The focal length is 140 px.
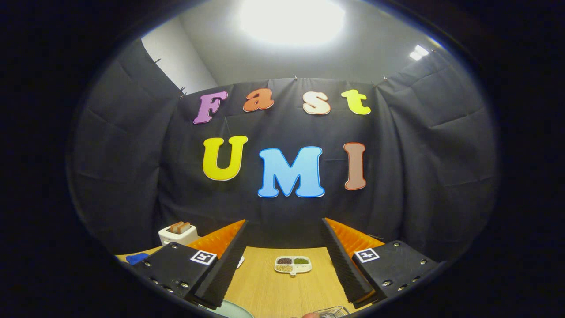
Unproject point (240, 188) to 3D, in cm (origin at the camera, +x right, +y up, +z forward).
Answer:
(-23.0, -15.4, 67.7)

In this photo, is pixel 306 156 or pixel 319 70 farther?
pixel 319 70

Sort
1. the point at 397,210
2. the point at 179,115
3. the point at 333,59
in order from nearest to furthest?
the point at 397,210
the point at 179,115
the point at 333,59

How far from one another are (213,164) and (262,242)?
1.782ft

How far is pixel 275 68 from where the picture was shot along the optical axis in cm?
117.3

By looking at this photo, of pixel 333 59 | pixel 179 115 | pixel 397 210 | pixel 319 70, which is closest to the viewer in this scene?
pixel 397 210

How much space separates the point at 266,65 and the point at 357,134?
1.215 metres

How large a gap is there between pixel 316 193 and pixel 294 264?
408mm

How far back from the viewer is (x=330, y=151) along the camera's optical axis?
720 mm

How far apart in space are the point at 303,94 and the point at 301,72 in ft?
2.309

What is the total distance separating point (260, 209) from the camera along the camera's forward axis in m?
0.656

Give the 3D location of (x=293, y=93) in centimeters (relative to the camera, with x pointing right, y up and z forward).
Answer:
(4.3, 50.5, 81.9)

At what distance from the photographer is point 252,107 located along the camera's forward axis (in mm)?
793

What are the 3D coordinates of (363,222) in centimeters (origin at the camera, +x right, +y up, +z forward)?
(42.9, -38.7, 63.5)

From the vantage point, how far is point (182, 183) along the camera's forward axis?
0.656 metres

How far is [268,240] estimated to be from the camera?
2.043ft

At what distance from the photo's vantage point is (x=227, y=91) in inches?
32.54

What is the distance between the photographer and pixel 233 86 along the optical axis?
2.758 ft

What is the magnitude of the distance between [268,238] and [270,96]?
0.948m

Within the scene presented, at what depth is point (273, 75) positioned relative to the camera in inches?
49.94

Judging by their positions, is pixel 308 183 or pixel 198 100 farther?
pixel 198 100

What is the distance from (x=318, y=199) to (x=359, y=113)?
0.626 m

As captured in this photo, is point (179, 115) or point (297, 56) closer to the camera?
point (179, 115)
